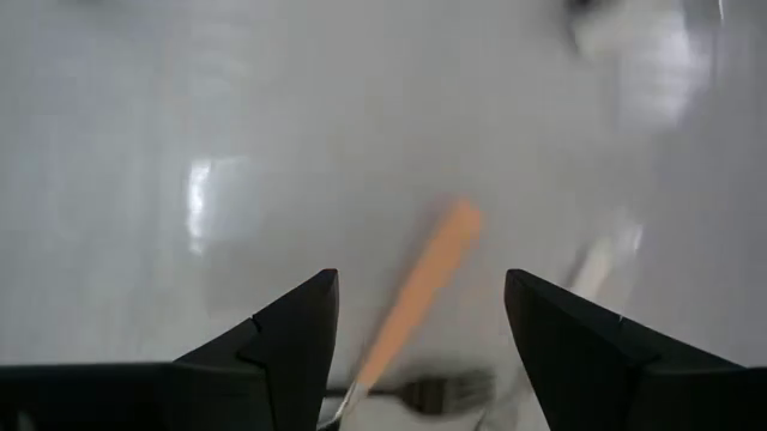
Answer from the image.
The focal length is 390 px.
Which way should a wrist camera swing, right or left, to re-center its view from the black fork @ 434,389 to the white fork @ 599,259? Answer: Right
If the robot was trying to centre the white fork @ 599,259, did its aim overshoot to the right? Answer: No
